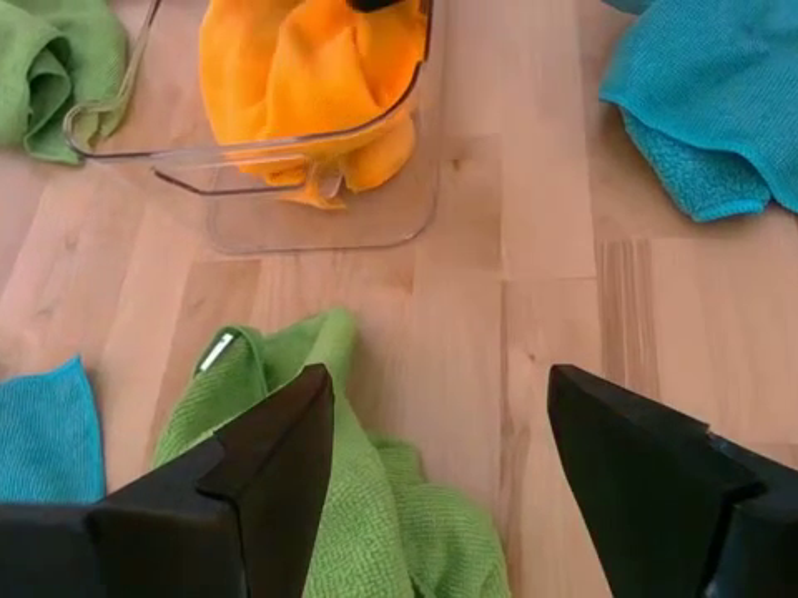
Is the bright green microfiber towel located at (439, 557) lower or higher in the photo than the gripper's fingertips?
The bright green microfiber towel located at (439, 557) is lower in the photo.
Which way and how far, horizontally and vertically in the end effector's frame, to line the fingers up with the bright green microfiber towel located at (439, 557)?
It's 0.008 meters right and 0.101 meters down in the gripper's frame.
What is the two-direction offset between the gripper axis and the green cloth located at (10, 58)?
The in-plane displacement from the gripper axis to the green cloth located at (10, 58) amounts to 0.280 meters left and 0.091 meters up.
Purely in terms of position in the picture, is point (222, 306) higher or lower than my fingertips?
Point (222, 306) is higher in the picture.
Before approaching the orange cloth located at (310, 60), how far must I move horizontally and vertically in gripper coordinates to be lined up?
Aligning the claw with the orange cloth located at (310, 60) in the tool frame takes 0.052 meters left and 0.079 meters up.
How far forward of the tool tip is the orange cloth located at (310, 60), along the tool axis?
0.205 meters in the pointing direction.
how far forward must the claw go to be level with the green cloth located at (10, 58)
Around 0.317 meters forward.
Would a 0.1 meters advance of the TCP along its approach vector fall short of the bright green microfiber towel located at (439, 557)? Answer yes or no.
No
